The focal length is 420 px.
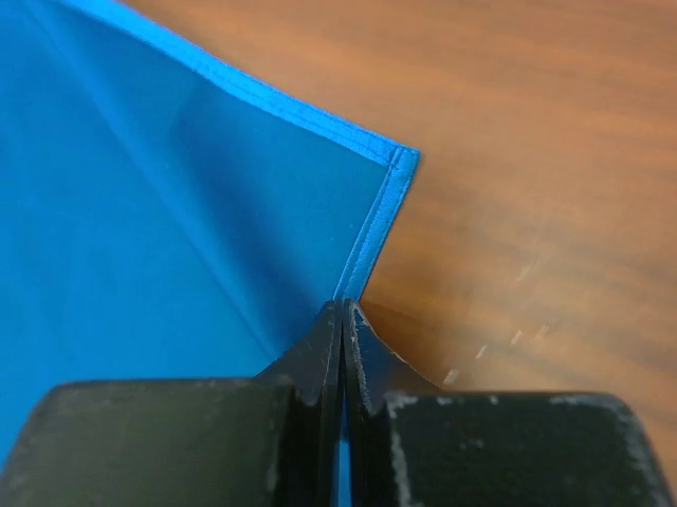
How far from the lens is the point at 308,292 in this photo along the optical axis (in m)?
0.154

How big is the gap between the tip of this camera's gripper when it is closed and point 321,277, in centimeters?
1.5

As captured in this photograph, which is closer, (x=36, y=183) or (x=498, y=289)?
(x=498, y=289)

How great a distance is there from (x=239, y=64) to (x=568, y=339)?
0.154 meters

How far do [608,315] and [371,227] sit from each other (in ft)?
0.281

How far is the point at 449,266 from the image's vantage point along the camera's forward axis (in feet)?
0.480

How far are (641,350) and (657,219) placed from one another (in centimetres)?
4.4

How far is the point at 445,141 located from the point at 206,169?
90 millimetres

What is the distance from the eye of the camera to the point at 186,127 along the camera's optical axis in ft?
0.523

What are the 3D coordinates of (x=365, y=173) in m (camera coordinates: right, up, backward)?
(0.007, 0.031, -0.149)

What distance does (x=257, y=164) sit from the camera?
0.510 ft

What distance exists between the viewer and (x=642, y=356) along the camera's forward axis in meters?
0.138

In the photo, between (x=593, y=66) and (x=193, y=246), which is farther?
(x=193, y=246)

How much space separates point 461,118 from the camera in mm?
143

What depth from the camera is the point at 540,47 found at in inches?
5.44

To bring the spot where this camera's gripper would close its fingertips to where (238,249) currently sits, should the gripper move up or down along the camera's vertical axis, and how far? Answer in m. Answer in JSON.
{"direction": "up", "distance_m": 0.022}

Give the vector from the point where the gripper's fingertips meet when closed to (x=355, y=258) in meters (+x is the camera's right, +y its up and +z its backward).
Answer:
(0.005, 0.019, -0.001)

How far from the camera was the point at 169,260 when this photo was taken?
6.44 inches

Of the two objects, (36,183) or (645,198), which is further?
(36,183)

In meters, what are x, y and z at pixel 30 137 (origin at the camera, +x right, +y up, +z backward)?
(-0.132, 0.051, -0.171)

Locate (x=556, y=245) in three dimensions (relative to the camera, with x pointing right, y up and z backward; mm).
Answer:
(71, 5, -140)

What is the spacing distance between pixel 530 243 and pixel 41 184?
0.194 meters

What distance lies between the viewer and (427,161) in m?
0.146

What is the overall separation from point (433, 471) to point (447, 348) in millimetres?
123

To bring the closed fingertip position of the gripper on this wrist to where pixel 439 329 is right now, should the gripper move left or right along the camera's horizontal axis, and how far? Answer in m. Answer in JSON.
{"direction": "right", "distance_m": 0.034}
